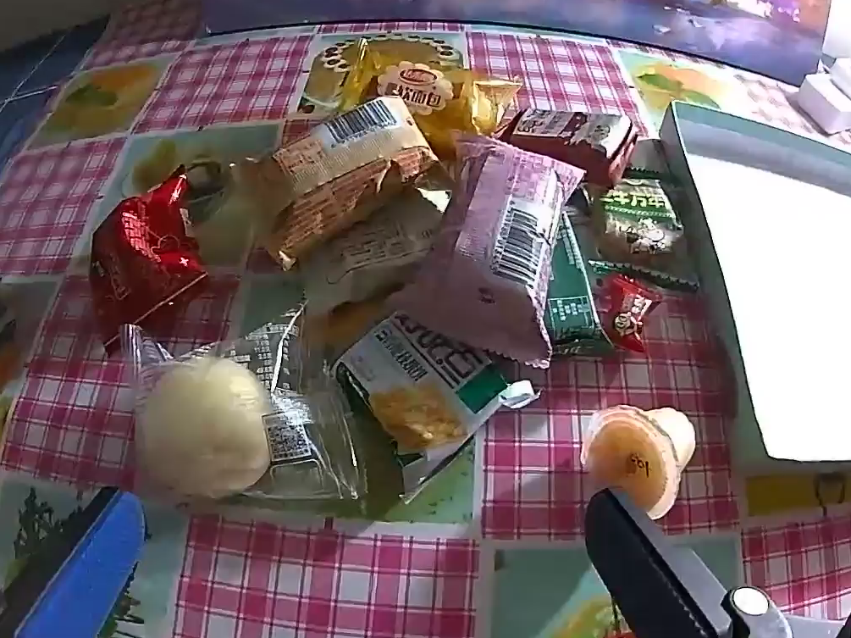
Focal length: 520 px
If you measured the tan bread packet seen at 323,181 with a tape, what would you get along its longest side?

8.5 centimetres

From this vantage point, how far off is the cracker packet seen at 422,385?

19.8 centimetres

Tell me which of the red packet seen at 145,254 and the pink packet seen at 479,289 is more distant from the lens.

The red packet

